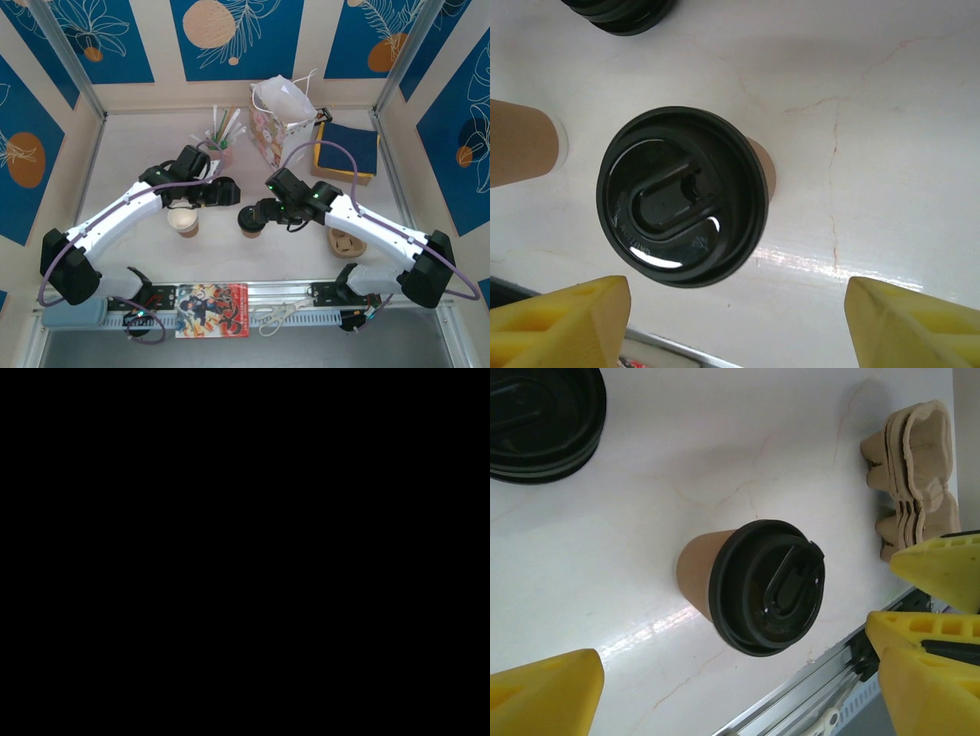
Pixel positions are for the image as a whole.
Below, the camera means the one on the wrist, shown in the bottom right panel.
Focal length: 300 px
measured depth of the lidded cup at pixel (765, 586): 178 millimetres.
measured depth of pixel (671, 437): 247 millimetres.
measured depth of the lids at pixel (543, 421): 165 millimetres.
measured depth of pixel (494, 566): 192 millimetres.
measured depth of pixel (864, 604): 414 millimetres.
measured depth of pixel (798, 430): 320 millimetres.
